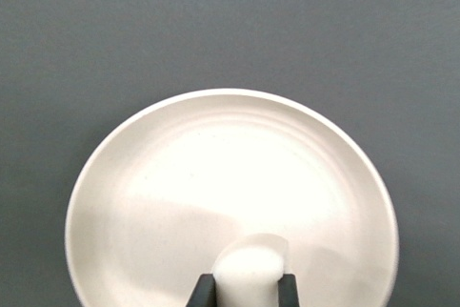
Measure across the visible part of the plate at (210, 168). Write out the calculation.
Physical span ≈ 19.0 cm
Edge pixels: (67, 215), (391, 206)
Span in pixels = √((391 - 67)² + (215 - 206)²) = 324 px
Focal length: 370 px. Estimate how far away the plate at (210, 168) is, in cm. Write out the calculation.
Depth = focal length · physical span / span in pixels = 370 · 19.0 / 324 = 21.7 cm
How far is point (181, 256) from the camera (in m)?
0.236
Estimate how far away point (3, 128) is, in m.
0.232
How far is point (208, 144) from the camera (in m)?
0.219
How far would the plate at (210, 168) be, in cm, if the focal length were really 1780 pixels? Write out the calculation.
Depth = focal length · physical span / span in pixels = 1780 · 19.0 / 324 = 104.4 cm
